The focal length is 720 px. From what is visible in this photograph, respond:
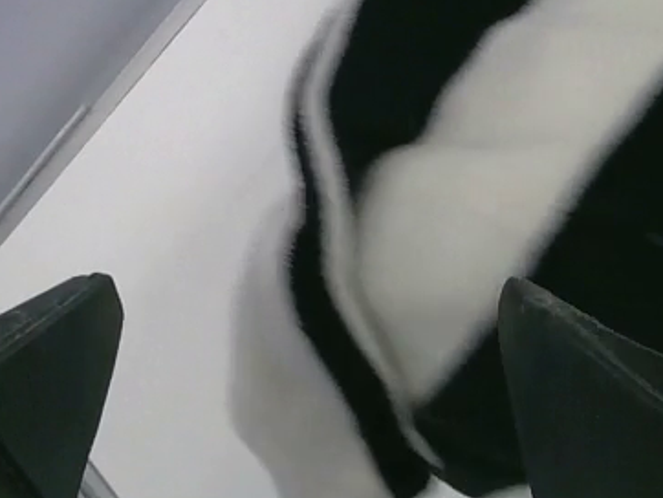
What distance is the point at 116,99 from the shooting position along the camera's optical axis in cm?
52.3

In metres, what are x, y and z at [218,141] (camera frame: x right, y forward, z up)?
(-0.078, 0.495, 0.074)

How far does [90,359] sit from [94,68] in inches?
16.76

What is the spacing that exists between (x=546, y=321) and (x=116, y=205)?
0.43m

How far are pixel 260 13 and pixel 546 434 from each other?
426 millimetres

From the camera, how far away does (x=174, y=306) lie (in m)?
0.49

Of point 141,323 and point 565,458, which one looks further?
point 141,323

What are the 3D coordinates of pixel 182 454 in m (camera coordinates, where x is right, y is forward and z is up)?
(-0.098, 0.478, -0.133)

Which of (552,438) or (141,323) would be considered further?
(141,323)

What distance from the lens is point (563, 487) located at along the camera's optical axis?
0.12 metres

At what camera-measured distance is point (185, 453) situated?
1.566 ft

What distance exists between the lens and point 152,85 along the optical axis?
51.5cm

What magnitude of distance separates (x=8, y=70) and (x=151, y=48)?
0.10 m

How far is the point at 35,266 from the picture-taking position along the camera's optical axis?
526mm

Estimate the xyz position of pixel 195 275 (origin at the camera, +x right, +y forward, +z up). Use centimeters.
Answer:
(-9.2, 49.0, -1.7)

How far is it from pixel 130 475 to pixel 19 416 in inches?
16.17

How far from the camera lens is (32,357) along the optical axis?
109 mm

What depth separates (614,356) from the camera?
10.9cm

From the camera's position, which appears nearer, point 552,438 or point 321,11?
point 552,438

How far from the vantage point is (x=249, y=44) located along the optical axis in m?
0.50

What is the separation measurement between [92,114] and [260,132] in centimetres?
13.6
